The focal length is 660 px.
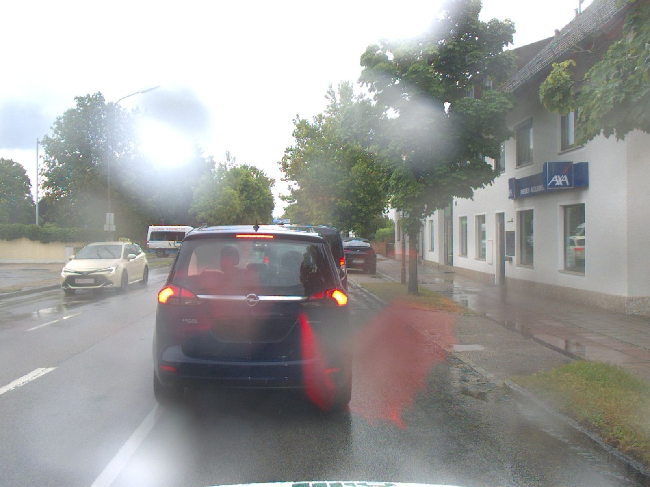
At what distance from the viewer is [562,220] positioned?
55.3 ft

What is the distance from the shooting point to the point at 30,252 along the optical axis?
37826mm

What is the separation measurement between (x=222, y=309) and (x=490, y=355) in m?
4.83

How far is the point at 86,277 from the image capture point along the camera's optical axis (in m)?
18.9

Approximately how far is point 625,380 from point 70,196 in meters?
42.1

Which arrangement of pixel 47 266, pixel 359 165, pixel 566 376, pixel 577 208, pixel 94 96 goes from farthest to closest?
pixel 94 96, pixel 359 165, pixel 47 266, pixel 577 208, pixel 566 376

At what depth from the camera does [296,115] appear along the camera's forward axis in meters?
46.4

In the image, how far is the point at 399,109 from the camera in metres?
15.8

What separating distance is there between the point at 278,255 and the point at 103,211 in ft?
131

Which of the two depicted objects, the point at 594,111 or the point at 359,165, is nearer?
the point at 594,111

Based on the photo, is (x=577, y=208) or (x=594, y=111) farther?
(x=577, y=208)

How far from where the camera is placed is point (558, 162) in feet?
50.2

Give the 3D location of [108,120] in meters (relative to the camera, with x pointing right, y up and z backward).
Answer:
(-15.20, 8.27, -45.70)

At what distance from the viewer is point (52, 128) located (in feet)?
145

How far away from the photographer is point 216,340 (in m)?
5.29

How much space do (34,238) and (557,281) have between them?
30.7 meters

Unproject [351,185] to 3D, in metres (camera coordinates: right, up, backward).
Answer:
(1.73, 3.65, -42.93)

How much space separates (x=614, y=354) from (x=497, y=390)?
292cm

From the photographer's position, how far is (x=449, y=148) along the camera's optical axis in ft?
58.2

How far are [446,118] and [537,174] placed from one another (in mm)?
3658

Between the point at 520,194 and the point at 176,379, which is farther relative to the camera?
the point at 520,194

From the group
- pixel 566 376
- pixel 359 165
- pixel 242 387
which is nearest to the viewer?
pixel 242 387

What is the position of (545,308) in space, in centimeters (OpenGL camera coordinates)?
(489, -138, -1468)
